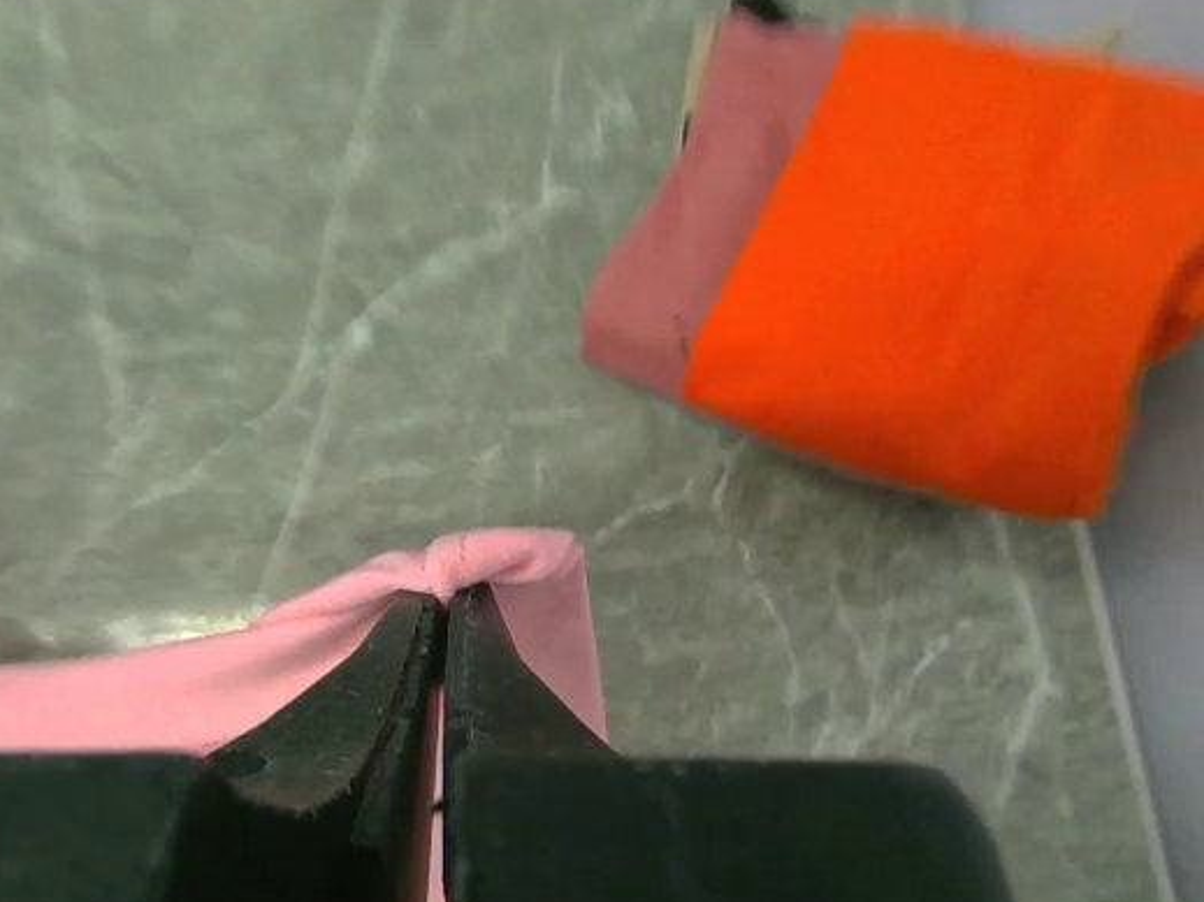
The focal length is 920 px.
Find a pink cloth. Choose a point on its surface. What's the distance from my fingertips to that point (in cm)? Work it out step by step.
Where the fingertips would meet: pixel (447, 598), depth ≈ 14.9 cm
Pink cloth: pixel (664, 274), depth ≈ 45.3 cm
Forward = object depth - fingertip depth = 45.3 - 14.9 = 30.4 cm
Right of the fingertips ≈ 9.7 cm
Down from the fingertips ≈ -12.3 cm
Straight-line distance = √(forward² + right² + down²) = √(30.4² + 9.7² + (-12.3)²) = 34.2 cm
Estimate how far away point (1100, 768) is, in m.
0.436
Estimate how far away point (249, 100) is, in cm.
55.5
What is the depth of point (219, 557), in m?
0.485
